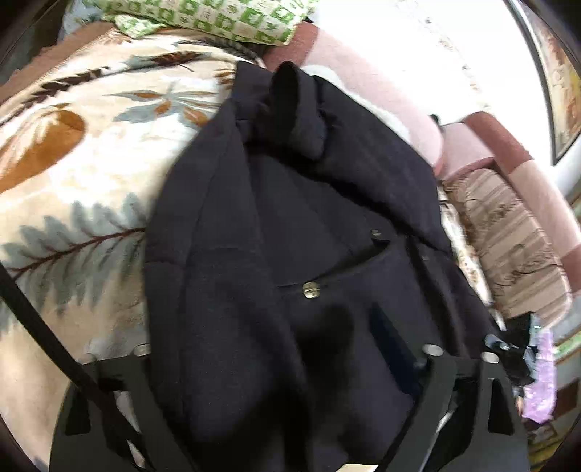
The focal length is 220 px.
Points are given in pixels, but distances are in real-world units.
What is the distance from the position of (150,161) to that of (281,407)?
0.605 ft

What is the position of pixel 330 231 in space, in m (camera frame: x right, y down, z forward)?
(0.034, -0.009, 0.184)

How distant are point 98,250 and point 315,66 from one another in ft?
1.589

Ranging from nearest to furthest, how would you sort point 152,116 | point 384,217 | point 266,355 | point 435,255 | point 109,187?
point 266,355, point 109,187, point 152,116, point 384,217, point 435,255

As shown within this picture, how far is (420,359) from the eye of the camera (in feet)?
0.215

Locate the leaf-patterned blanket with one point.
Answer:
(73, 174)

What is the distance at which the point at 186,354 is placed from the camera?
0.077 m

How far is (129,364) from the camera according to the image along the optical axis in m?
0.057

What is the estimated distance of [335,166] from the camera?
8.09 inches

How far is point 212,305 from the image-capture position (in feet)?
0.310

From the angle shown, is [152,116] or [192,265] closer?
[192,265]

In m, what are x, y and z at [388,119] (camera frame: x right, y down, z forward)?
(0.233, -0.289, 0.432)

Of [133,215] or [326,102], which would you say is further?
[326,102]

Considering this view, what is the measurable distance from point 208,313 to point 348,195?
194 millimetres

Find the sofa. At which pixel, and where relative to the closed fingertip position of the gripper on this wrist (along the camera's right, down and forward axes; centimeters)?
(367, 84), offset (21.8, -47.7, 35.0)

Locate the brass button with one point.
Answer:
(311, 289)

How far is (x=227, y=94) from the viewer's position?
27.4 centimetres

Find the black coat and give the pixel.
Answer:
(291, 225)

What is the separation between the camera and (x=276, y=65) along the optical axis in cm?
42.5

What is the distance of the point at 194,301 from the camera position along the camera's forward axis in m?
0.092

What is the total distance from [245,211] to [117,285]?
0.086 meters
